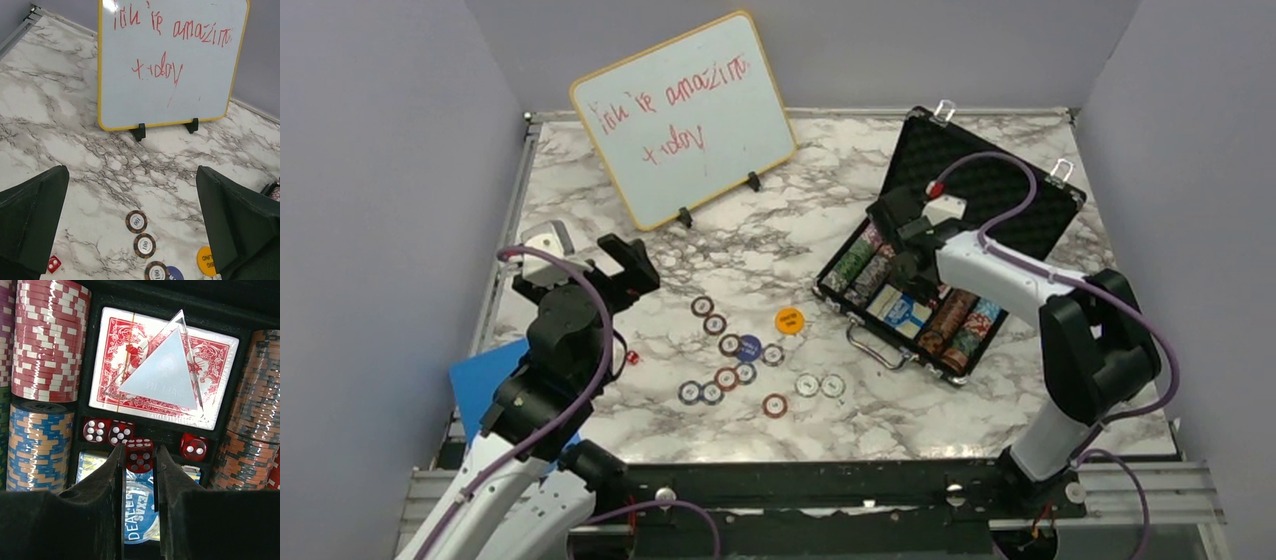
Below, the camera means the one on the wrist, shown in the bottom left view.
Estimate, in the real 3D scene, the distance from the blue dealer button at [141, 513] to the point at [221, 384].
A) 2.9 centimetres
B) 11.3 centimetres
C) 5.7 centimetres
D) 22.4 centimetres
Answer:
B) 11.3 centimetres
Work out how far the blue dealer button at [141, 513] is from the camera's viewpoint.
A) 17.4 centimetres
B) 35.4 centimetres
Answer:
A) 17.4 centimetres
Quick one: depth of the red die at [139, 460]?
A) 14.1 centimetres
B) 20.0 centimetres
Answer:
A) 14.1 centimetres
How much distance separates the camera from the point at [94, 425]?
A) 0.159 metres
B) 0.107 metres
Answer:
A) 0.159 metres
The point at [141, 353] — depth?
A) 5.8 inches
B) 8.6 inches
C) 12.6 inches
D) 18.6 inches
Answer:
A) 5.8 inches
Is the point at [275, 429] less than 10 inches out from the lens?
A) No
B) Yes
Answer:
B) Yes
